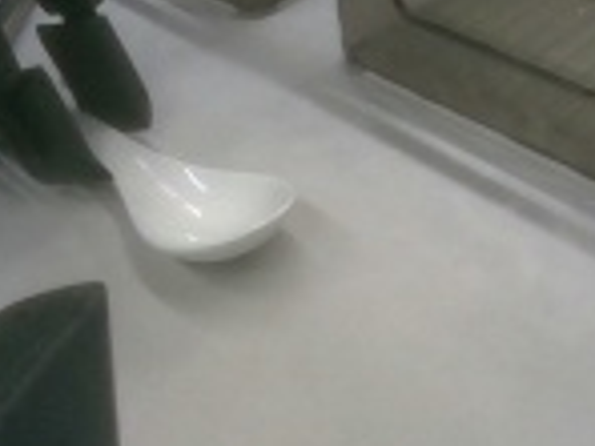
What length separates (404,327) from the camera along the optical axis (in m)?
0.232

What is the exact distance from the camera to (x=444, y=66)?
28.5cm

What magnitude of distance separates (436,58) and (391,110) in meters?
0.026

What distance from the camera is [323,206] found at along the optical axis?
271mm

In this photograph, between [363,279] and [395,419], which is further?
[363,279]

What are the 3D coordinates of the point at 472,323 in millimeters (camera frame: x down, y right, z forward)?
(27, 47, 229)

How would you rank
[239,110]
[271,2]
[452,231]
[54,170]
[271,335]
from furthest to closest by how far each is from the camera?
[271,2]
[239,110]
[54,170]
[452,231]
[271,335]

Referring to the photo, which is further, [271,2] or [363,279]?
[271,2]

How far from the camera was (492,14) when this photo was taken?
256 millimetres

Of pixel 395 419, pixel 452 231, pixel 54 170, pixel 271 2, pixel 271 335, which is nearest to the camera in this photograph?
pixel 395 419

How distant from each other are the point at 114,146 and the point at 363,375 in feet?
0.391

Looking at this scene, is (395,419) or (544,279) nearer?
(395,419)

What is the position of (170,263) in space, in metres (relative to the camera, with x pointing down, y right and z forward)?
(0.012, -0.037, 0.261)

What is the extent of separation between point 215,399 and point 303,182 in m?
0.086

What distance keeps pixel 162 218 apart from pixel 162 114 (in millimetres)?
68

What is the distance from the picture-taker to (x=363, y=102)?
30.9cm

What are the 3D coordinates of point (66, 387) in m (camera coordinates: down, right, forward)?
(0.016, -0.022, 0.085)

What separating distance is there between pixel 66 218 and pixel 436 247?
117 millimetres

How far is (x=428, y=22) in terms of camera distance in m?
0.279

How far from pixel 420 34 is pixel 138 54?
12.0 cm

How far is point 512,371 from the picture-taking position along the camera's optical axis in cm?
21.6

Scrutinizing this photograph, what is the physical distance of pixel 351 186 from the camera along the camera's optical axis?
0.277 m

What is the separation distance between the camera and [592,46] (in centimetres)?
23.3
